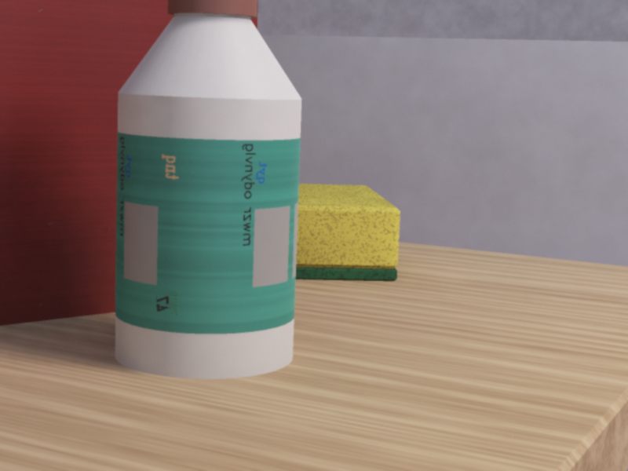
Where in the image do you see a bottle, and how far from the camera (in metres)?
(207,200), 0.350 metres

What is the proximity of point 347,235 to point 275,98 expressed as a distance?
0.190 meters

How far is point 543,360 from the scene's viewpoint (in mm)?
399

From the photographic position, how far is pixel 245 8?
363 millimetres

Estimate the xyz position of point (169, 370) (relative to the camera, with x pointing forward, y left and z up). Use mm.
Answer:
(359, 47, -44)

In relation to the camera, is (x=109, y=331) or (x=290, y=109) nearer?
(x=290, y=109)

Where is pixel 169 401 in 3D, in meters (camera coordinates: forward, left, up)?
(0.333, 0.044, -0.050)

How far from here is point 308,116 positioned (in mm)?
970

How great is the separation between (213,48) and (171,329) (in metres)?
0.092

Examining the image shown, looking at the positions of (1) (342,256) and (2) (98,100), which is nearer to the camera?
(2) (98,100)

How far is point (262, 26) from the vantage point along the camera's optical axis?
10.240 feet

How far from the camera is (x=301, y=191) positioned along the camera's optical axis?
1.977ft

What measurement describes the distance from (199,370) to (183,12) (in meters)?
0.117

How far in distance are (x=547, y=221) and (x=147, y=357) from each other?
1.893ft

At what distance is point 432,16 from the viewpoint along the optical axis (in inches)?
116.60

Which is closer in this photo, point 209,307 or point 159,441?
point 159,441

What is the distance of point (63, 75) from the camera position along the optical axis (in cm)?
42.4

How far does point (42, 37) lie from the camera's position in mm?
417
